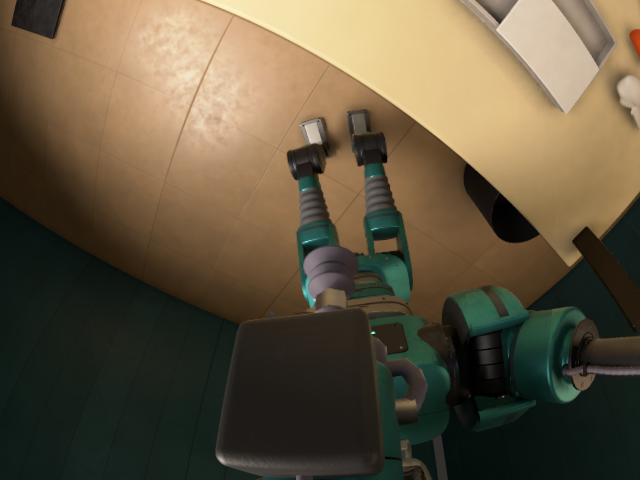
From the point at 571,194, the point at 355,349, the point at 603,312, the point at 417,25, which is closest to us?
the point at 355,349

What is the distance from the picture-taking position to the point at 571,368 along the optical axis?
18.8cm

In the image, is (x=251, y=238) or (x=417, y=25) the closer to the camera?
(x=417, y=25)

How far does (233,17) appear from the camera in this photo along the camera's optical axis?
0.943m

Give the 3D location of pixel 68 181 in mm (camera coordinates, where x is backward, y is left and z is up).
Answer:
(-1388, 1565, 364)

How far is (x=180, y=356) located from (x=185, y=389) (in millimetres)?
227

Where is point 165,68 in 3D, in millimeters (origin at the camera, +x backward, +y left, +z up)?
(-1057, 683, 758)

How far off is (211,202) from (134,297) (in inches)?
38.08

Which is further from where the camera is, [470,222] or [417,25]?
[470,222]

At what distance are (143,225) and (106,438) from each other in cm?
126.5

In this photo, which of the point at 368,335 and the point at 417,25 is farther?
the point at 417,25

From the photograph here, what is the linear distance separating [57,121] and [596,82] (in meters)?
2.196

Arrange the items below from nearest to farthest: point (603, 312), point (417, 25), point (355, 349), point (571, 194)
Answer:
point (355, 349)
point (417, 25)
point (571, 194)
point (603, 312)

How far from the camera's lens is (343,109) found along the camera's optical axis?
3.921 feet

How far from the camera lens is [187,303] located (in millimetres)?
2004

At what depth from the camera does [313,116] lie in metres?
1.218

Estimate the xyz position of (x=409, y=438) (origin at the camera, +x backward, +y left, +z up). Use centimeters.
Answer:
(-30.4, -11.0, -24.5)

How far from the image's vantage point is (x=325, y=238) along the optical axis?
0.765 meters

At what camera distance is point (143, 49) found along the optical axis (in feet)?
3.245

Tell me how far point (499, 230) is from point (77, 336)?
95.15 inches

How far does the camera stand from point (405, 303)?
452 millimetres

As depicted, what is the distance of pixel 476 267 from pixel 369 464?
1.975 m

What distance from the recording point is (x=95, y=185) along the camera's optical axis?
1414 millimetres
